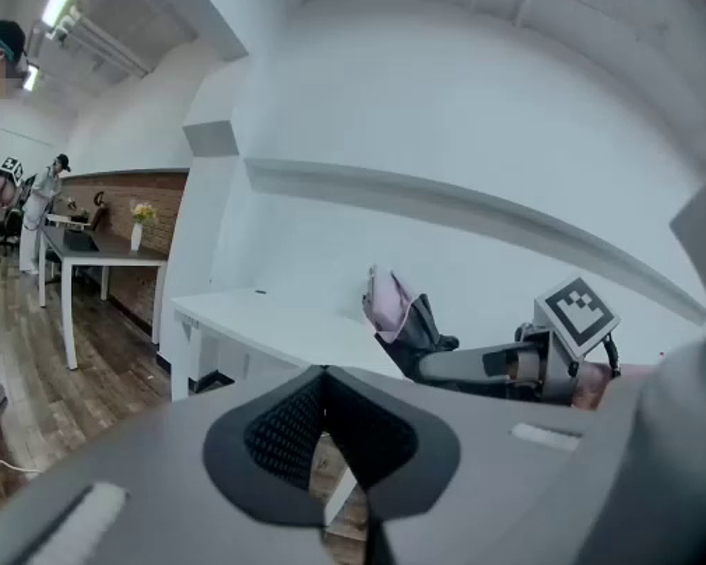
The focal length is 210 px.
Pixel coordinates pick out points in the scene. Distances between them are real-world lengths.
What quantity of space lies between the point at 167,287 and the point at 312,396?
1508 millimetres

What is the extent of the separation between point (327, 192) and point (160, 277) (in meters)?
1.415

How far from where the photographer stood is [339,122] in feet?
2.967

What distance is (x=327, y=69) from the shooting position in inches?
35.05

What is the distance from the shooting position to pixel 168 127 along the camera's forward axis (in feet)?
3.501

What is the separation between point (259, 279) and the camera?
1.160 meters

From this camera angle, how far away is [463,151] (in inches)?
33.53

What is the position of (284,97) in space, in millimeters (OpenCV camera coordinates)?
(-372, -1093, 926)

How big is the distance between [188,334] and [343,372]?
827 millimetres

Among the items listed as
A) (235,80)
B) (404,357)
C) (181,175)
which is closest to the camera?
(404,357)

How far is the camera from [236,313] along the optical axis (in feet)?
2.266

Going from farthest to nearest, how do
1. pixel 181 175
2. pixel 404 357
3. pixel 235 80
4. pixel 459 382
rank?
pixel 181 175 > pixel 235 80 > pixel 404 357 > pixel 459 382

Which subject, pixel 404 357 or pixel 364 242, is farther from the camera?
pixel 364 242

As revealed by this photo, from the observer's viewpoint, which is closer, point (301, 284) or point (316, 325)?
point (316, 325)

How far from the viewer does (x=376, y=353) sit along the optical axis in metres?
0.744

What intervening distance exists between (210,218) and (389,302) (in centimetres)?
117.1

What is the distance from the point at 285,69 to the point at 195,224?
46.07 inches

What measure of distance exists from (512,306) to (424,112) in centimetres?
108.0

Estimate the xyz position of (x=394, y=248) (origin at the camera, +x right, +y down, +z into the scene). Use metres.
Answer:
(0.213, -0.171, 1.056)

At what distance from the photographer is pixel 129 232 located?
1339 mm

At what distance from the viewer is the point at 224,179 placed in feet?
3.147

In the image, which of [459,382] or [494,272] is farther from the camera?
[494,272]

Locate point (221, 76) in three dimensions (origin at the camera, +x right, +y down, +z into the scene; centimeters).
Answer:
(-75.9, -125.6, 77.3)
